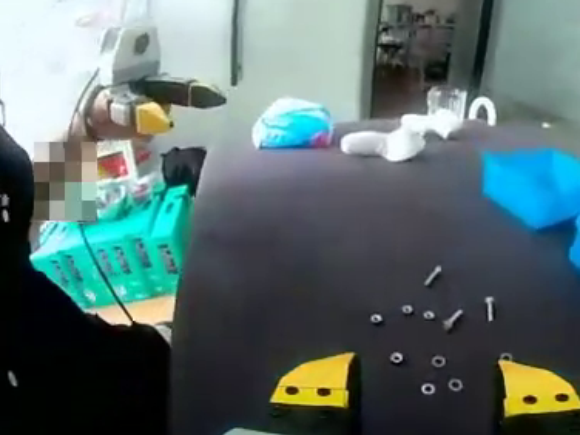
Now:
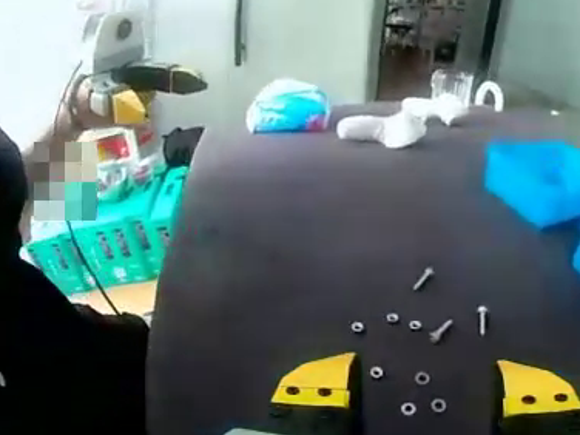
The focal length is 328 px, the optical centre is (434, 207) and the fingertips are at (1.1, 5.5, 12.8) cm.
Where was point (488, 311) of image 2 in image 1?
[496, 301]
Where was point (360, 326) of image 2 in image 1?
[378, 317]
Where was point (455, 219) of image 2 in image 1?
[457, 224]
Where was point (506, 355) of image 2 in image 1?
[510, 349]
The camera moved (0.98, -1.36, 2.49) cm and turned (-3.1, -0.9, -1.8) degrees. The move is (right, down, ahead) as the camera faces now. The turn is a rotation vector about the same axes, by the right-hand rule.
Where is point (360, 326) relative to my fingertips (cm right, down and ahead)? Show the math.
Same point in image 1: (378, 317)
Lens distortion: too large to triangulate
Depth ~ 22.0 cm
Right of the camera ~ -5.3 cm
Down from the camera ~ 8.6 cm
Offset = (right, down, depth) - fingertips = (-5.3, 8.6, 22.0) - (1.1, 5.5, 12.8) = (-6.4, 3.1, 9.2) cm
Between the fingers? no
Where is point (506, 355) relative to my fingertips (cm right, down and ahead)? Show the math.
Same point in image 1: (510, 349)
Lens distortion: too large to triangulate
Depth ~ 21.6 cm
Right of the camera ~ 5.2 cm
Down from the camera ~ 10.8 cm
Offset = (right, down, depth) - fingertips = (5.2, 10.8, 21.6) - (1.1, 5.5, 12.8) = (4.1, 5.3, 8.8) cm
Between the fingers? no
